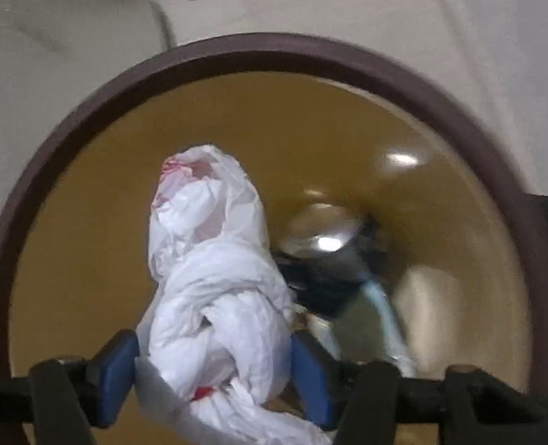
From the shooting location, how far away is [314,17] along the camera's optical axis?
76.0 cm

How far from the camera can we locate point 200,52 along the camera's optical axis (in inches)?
7.16

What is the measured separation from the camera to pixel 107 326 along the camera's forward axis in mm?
255

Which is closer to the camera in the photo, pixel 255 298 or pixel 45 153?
pixel 255 298

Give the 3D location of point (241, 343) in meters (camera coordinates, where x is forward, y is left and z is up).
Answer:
(0.122, 0.008, -0.032)

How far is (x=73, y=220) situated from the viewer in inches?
8.59

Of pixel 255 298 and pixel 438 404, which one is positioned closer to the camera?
pixel 438 404

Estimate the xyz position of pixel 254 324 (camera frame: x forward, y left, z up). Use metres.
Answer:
(0.124, 0.005, -0.028)

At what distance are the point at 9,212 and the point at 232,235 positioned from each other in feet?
0.383

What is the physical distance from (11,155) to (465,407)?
1.482ft

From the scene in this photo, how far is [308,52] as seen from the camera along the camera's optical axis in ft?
0.577

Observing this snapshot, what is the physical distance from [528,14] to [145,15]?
24.90 inches

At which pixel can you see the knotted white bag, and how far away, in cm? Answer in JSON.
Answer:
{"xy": [214, 286], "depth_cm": 12.8}

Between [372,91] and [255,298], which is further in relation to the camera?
[372,91]

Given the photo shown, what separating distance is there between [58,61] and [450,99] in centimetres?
49.7

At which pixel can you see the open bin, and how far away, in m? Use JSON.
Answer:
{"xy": [8, 267], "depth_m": 0.192}

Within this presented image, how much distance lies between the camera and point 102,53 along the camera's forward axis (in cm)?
59.6

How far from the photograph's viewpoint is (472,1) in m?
0.551

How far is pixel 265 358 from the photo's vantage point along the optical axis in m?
0.122
